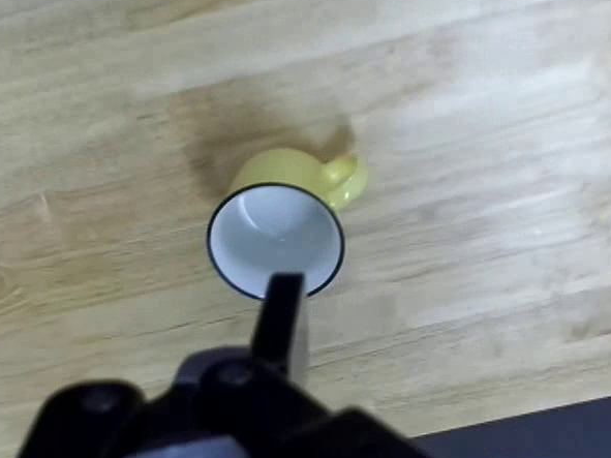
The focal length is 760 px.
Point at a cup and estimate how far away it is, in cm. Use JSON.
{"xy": [273, 226], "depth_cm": 61.1}
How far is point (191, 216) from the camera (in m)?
0.62
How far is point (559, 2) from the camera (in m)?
0.55
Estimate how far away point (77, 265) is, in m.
0.63
